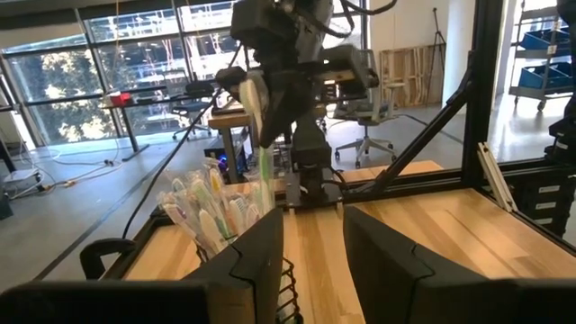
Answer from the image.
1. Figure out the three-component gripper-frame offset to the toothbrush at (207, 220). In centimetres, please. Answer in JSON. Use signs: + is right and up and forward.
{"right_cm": -10.4, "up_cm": -11.7, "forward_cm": 19.2}
